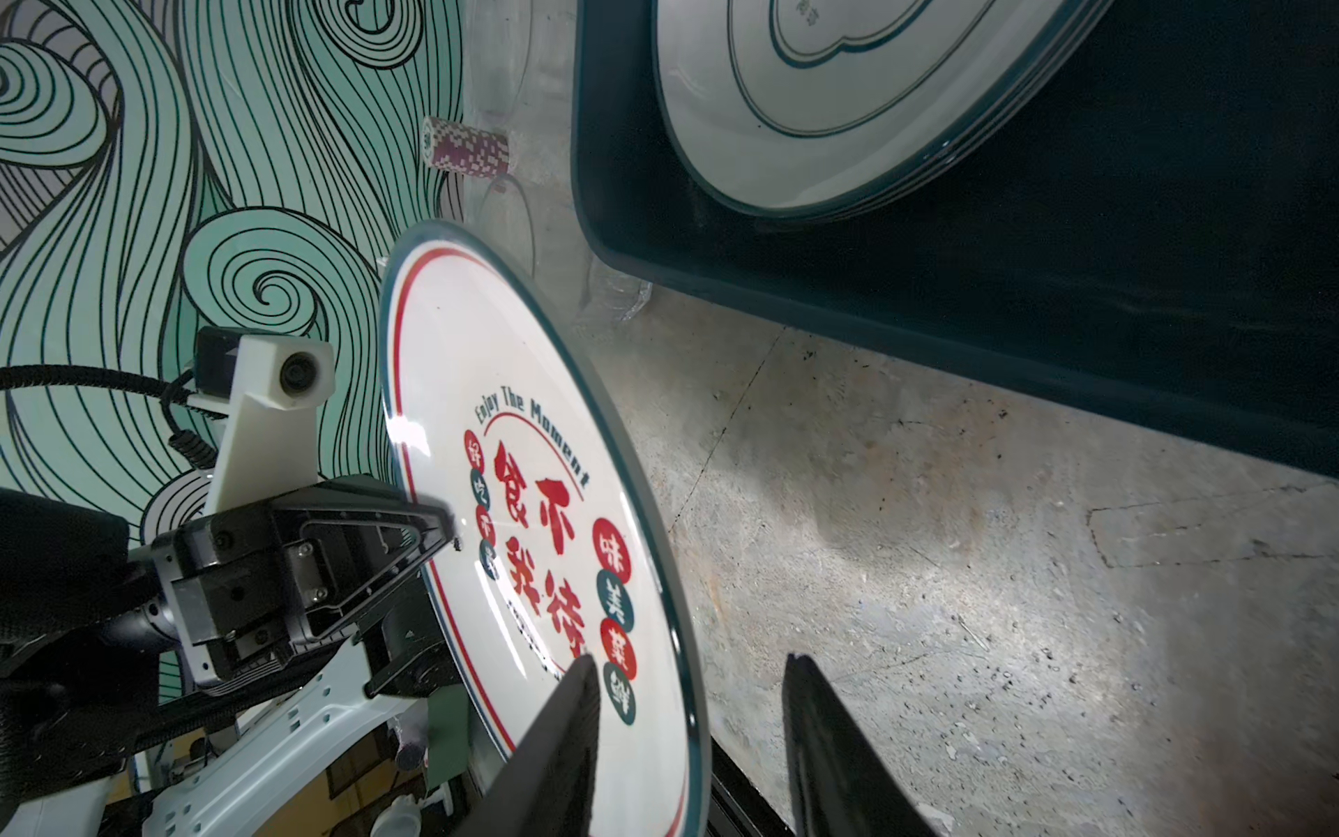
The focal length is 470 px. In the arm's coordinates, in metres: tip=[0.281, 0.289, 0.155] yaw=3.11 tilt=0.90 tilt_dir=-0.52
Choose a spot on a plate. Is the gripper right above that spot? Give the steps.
Plate: at (555, 585)
Going straight down, the gripper lands at: (683, 680)
Gap right in the image ≈ -0.082 m
Gap up in the image ≈ -0.012 m, ignoring height (the point only appears above the landing spot because of the viewpoint)
Image right, in the arm's axes = (cos(yaw), sin(yaw)) = (cos(3.11), sin(3.11)) = (-1.000, 0.032)
Image up, in the arm's axes = (-sin(yaw), cos(yaw)) = (-0.032, -1.000)
Move = gap right * image right + gap up * image up = -0.082 * (-1.000, 0.032) + (-0.012) * (-0.032, -1.000) = (0.082, 0.009) m
New position = tip + move = (0.281, 0.289) + (0.082, 0.009) = (0.363, 0.298) m
Distance to move = sqrt(0.082^2 + 0.009^2) = 0.082 m
Lined up (within 0.02 m)? 0.082 >= 0.02, so no
